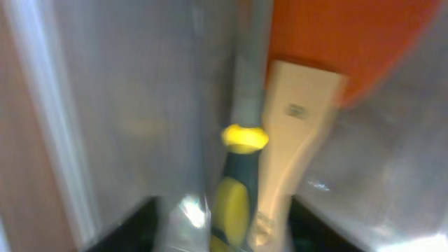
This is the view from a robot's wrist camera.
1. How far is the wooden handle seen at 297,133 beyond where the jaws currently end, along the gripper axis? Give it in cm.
approximately 4.8 cm
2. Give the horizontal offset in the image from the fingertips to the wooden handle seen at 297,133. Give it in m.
0.044 m to the right
